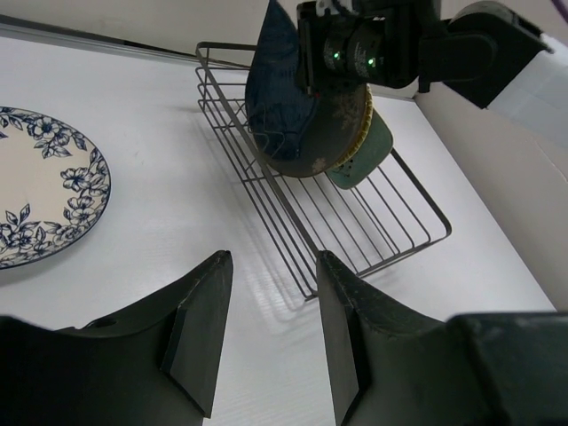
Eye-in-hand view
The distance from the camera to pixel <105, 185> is 16.3 inches.
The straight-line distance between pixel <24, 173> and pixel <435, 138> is 33.9 inches.
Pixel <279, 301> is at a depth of 17.8 inches.
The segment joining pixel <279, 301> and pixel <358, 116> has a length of 10.4 inches.
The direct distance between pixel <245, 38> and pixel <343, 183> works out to 14.3 inches.
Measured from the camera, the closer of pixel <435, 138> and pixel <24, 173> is pixel <24, 173>.
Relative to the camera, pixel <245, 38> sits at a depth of 26.6 inches.
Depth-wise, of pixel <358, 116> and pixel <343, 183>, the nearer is pixel <358, 116>.
